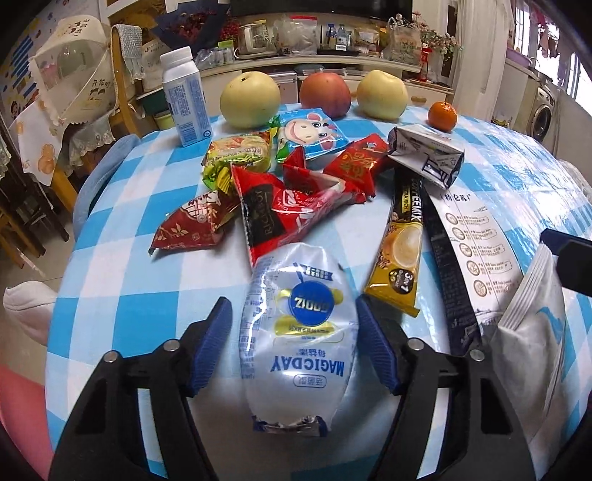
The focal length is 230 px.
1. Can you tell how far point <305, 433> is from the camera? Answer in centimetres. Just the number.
6.2
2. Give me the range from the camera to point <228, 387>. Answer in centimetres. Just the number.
9.6
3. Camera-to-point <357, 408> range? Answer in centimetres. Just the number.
8.7
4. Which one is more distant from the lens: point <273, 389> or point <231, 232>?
point <231, 232>
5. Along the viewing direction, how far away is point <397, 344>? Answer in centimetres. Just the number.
7.3
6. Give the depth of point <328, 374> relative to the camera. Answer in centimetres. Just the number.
7.7
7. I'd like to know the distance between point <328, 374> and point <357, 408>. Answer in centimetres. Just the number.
3.7
